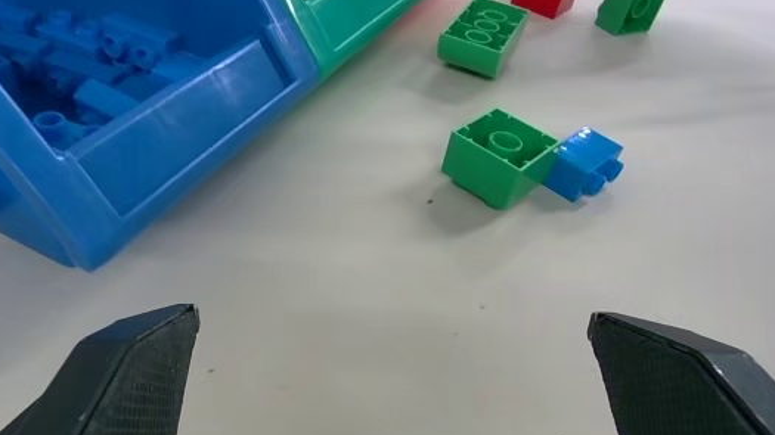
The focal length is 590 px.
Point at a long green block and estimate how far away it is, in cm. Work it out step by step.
Position in the image: (480, 39)
Opposite edges: (452, 25), (515, 46)
Size in pixels = √((515 − 452)² + (46 − 25)²) = 66 px
Physical size ≈ 3.5 cm
Depth = focal length × physical size / size in pixels = 590 × 3.5 / 66 = 31.3 cm
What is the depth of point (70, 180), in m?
0.153
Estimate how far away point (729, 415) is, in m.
0.067
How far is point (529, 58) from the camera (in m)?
0.320
